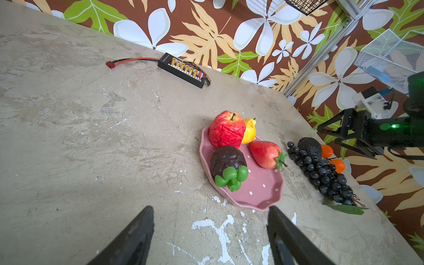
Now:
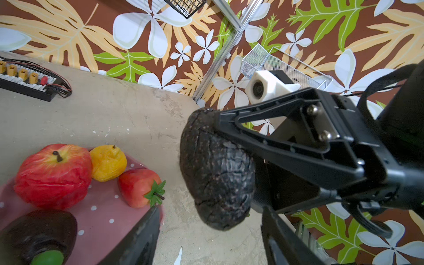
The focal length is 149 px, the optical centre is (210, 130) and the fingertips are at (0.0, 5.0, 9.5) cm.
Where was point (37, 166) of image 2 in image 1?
[226, 120]
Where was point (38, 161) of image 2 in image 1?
[225, 118]
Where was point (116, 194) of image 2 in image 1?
[248, 155]
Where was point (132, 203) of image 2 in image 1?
[263, 163]
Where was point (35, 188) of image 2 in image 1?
[226, 133]
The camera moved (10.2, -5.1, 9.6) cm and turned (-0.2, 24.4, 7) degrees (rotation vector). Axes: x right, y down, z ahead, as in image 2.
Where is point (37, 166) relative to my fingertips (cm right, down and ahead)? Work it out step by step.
In image 1: (226, 120)
Lens distortion: small
With the camera's turn undone = (226, 120) rotated by (0.2, -24.4, -7) degrees = (159, 121)
Shift in x = 159 − 37 = 122 px
Pixels from centre = 159 − 210 = -51 px
Depth = (focal length × move right − pixels from centre × move ahead) / shift = (149 × 10.2 − (-51) × 9.6) / 122 = (1519.8 − (-489.6)) / 122 = 2009.4 / 122 = 16.5 cm
Right of the camera ≈ -19.3 cm
Down from the camera ≈ 3.7 cm
Offset = (right, down, depth) − fingertips = (-19.3, 3.7, 16.5) − (0.0, 5.0, 9.5) = (-19.3, -1.3, 7.0) cm
Between the fingers? no
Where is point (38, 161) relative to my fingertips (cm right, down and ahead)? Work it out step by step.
In image 1: (225, 118)
Lens distortion: small
With the camera's turn undone = (225, 118) rotated by (0.2, -24.4, -7) degrees = (158, 119)
Shift in x = 158 − 38 = 120 px
Pixels from centre = 158 − 210 = -52 px
Depth = (focal length × move right − pixels from centre × move ahead) / shift = (149 × 10.2 − (-52) × 9.6) / 120 = (1519.8 − (-499.2)) / 120 = 2019 / 120 = 16.8 cm
Right of the camera ≈ -19.5 cm
Down from the camera ≈ 3.2 cm
Offset = (right, down, depth) − fingertips = (-19.5, 3.2, 16.8) − (0.0, 5.0, 9.5) = (-19.5, -1.8, 7.3) cm
Between the fingers? no
